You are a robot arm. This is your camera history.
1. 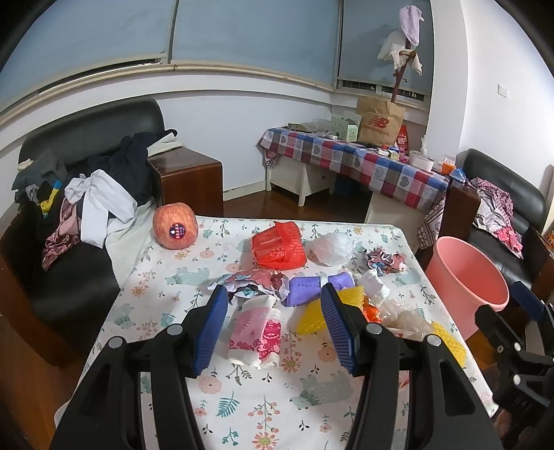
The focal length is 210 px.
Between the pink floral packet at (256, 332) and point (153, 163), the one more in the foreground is the pink floral packet at (256, 332).
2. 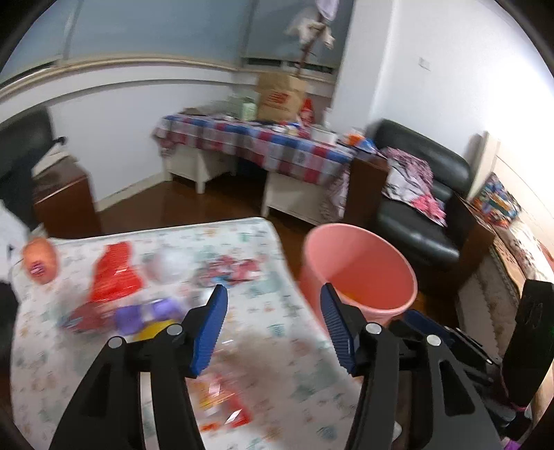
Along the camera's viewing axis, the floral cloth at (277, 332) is 26.9 centimeters out.
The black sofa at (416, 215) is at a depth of 98.7 centimeters.
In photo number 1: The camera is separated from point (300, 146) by 138.6 centimeters.
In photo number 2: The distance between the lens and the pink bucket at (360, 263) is 47.6 centimeters.
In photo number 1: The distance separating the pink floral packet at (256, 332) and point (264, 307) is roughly 3.2 centimeters.
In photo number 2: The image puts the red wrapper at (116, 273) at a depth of 22.8 centimeters.
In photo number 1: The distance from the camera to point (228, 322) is 24.3 centimeters.
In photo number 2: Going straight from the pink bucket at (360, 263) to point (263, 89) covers 136.0 centimeters.
